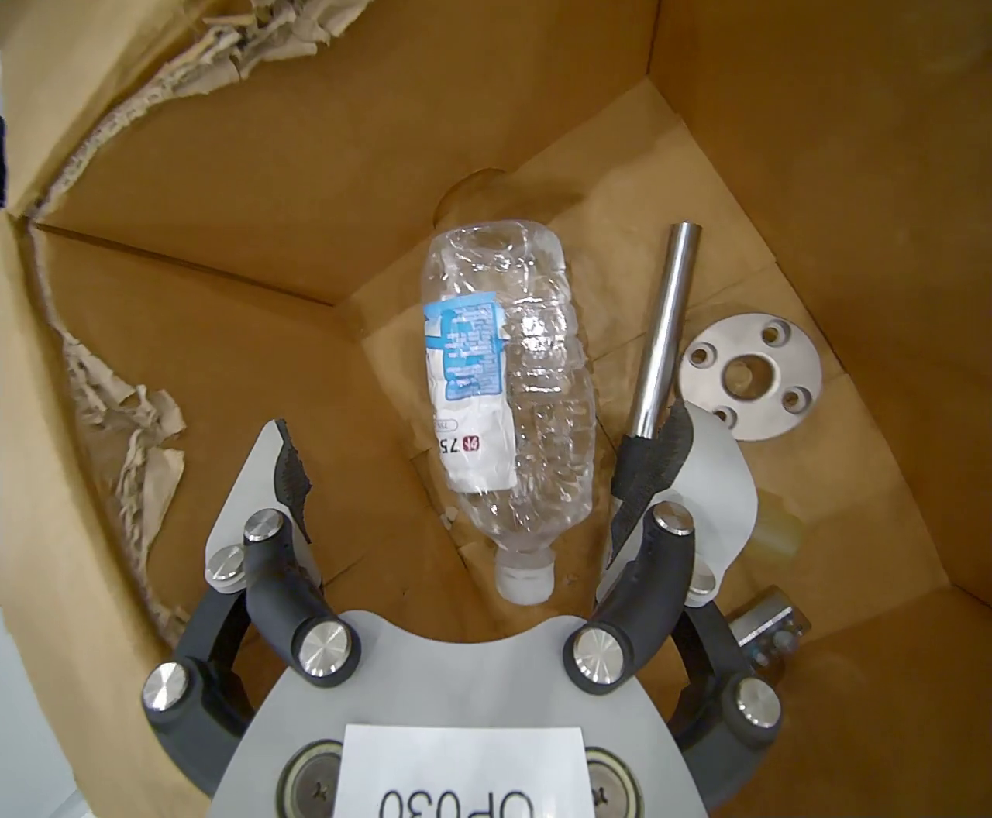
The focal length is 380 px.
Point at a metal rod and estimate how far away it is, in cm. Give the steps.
Location: (663, 336)
Opposite edges: (643, 437), (686, 221)
Apparent size = √((686 − 643)² + (437 − 221)²) = 220 px
Actual size ≈ 10.9 cm
Distance from the camera = focal length × actual size / apparent size = 380 × 10.9 / 220 = 18.8 cm
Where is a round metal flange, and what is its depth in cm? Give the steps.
Location: (752, 370)
Opposite edges: (701, 332), (808, 414)
Apparent size = √((808 − 701)² + (414 − 332)²) = 135 px
Actual size ≈ 6.1 cm
Distance from the camera = focal length × actual size / apparent size = 380 × 6.1 / 135 = 17.2 cm
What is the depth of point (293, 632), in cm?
7.1
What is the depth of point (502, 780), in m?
0.06
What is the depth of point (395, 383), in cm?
25.4
